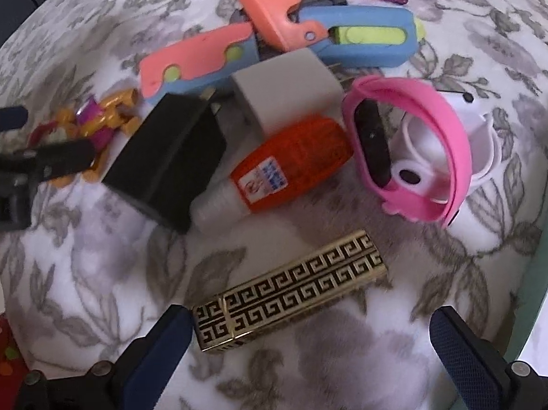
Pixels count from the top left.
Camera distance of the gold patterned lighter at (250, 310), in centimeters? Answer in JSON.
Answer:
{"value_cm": 10.7}
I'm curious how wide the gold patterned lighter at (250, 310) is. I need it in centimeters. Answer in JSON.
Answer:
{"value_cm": 2.1}
